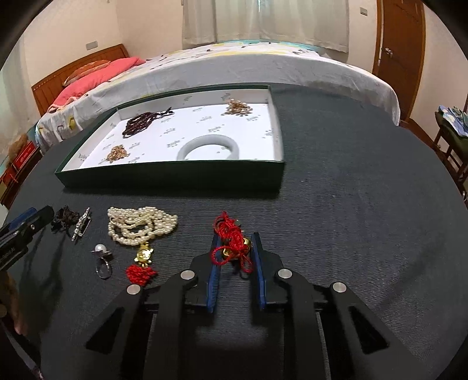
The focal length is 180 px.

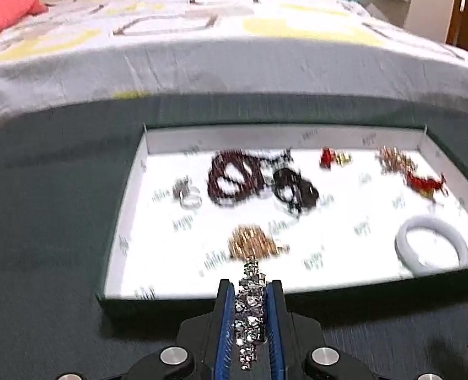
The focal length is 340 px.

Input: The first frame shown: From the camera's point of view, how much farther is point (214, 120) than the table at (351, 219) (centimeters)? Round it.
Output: Point (214, 120) is 12cm farther back.
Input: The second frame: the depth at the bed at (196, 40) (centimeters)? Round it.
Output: Roughly 52cm from the viewpoint.
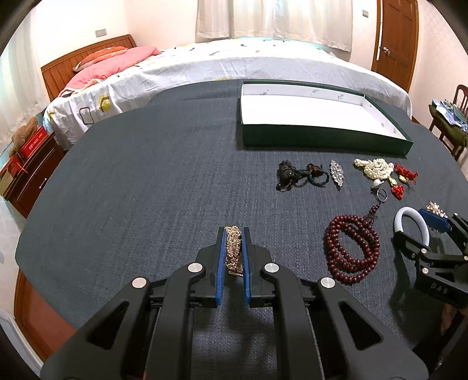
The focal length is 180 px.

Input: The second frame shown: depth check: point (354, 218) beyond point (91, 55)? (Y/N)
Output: N
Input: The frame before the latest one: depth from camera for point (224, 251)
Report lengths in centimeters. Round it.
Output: Estimated at 25cm.
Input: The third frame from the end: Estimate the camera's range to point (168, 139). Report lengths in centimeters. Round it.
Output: Close to 23cm.
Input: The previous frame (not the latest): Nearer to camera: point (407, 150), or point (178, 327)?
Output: The closer one is point (178, 327).
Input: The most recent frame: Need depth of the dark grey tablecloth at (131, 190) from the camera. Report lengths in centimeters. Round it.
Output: Depth: 21cm.
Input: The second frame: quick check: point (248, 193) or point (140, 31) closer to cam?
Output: I'd say point (248, 193).
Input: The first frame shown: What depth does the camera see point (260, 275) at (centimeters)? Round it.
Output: Somewhere near 8cm.
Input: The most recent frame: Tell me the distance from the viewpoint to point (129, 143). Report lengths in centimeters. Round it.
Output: Roughly 28cm from the viewpoint.
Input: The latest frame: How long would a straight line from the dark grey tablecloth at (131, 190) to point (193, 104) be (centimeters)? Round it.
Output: Around 25cm, point to point.
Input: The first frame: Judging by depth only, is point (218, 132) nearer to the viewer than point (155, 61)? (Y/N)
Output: Y
